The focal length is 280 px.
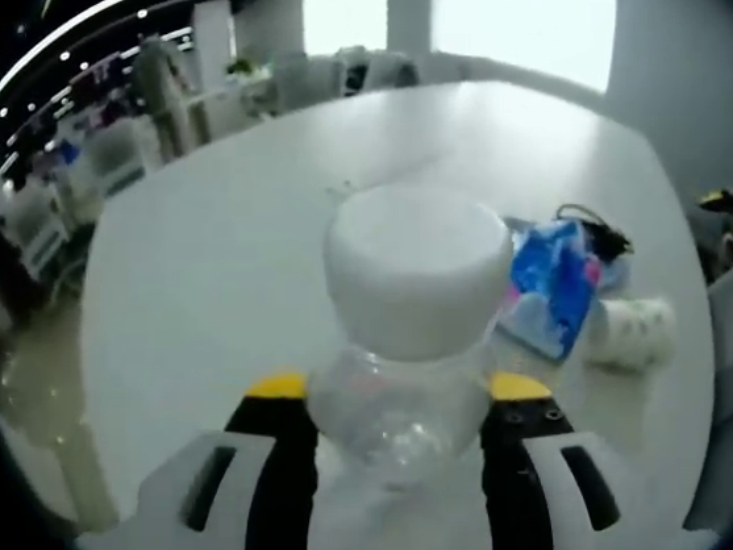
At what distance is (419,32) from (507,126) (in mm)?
2508

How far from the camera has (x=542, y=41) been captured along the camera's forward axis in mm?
1335

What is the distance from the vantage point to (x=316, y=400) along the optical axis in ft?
0.295

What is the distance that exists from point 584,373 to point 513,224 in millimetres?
191

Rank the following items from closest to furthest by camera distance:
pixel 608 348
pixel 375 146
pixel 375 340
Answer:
pixel 375 340
pixel 608 348
pixel 375 146

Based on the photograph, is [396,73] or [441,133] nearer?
[441,133]

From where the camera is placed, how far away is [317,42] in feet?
9.913

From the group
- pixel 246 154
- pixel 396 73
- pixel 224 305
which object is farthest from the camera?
pixel 396 73

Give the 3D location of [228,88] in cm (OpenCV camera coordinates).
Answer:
(-149.0, -186.0, 214.9)

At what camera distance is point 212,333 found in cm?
23.6

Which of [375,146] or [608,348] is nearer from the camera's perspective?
[608,348]

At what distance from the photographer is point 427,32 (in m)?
1.984

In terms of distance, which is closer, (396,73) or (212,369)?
(212,369)

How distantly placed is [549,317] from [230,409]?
0.254 m

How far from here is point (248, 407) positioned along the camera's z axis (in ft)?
0.277

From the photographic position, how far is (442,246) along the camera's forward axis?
60mm

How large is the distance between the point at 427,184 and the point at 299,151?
291 millimetres

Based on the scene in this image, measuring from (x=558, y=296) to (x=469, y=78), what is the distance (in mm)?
2761

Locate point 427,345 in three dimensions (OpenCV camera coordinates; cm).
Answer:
(1.5, 1.8, 6.7)

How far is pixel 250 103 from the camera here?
2.326 metres

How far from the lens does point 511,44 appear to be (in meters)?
1.552

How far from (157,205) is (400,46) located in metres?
3.071

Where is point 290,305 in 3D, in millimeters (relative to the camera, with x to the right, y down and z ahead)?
(-72, 29, 256)
